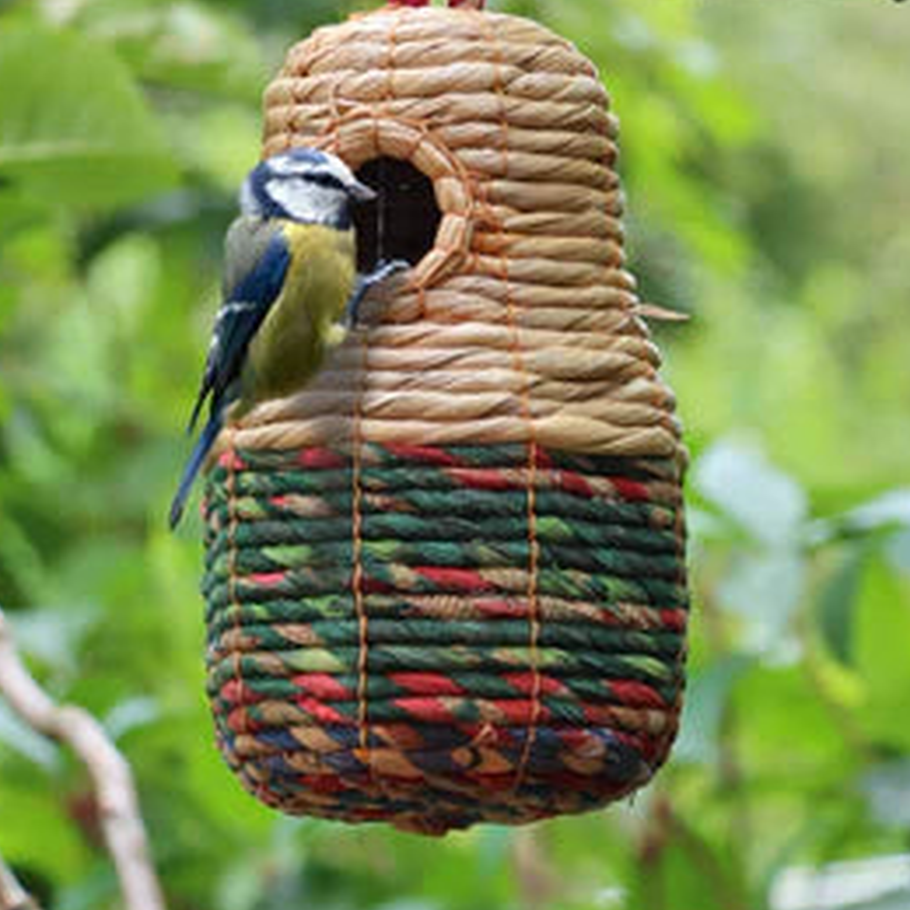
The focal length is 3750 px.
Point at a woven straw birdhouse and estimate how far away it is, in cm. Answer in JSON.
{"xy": [456, 456], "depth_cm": 101.9}
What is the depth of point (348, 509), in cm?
102.2
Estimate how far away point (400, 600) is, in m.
1.014
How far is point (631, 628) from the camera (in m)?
1.036
